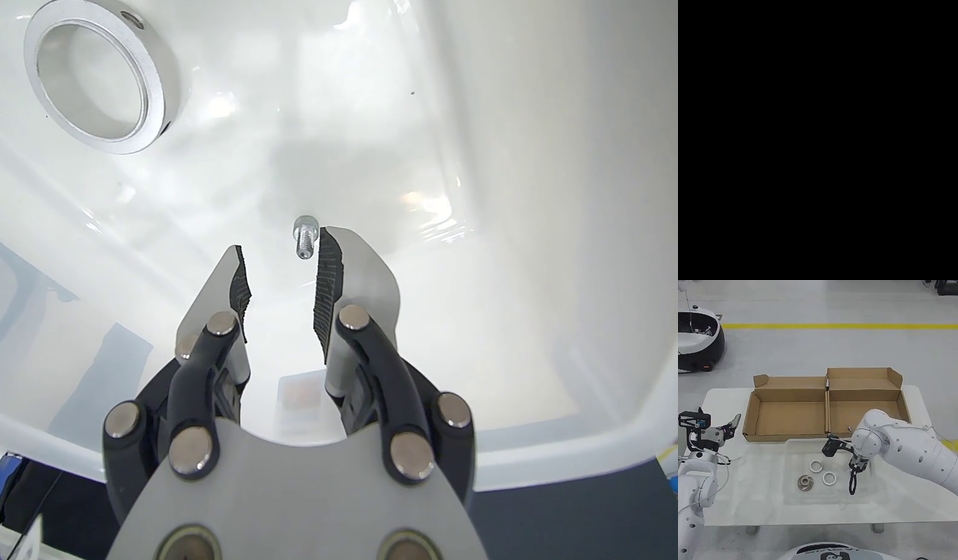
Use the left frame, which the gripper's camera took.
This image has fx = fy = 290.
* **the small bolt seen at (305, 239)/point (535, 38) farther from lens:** the small bolt seen at (305, 239)
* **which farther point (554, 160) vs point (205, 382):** point (554, 160)
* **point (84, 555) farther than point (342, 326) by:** 39.8 cm
